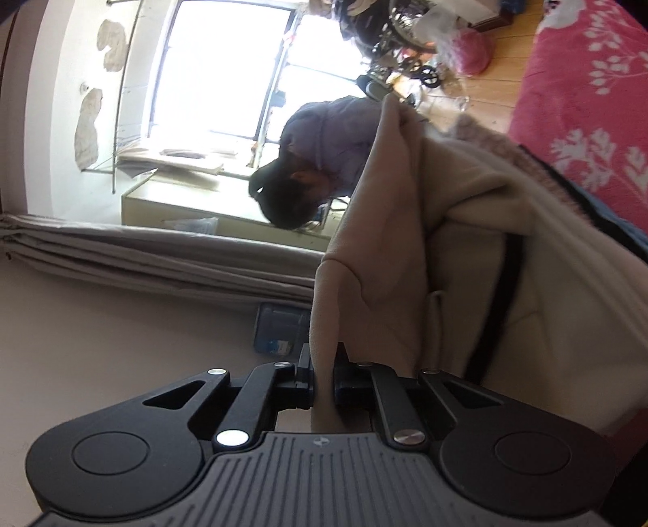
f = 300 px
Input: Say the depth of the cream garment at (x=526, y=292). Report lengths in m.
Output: Approximately 0.143m.
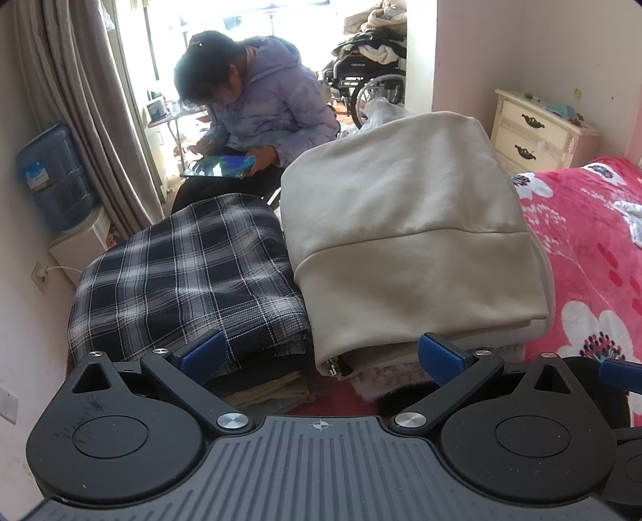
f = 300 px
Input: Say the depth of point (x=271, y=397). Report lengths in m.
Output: Approximately 0.257m.
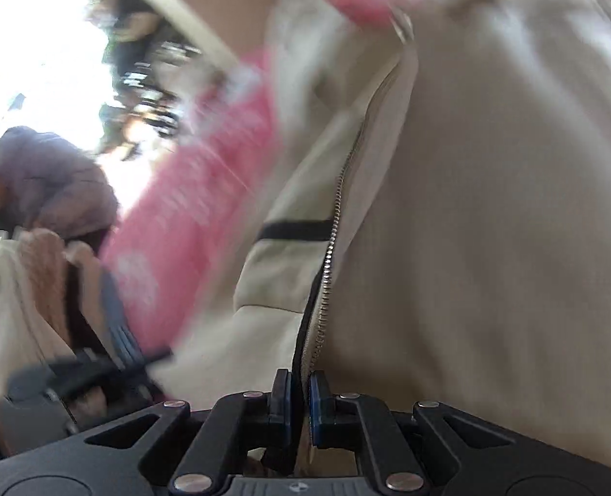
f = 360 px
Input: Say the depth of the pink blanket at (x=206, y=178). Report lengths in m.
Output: Approximately 0.446m.
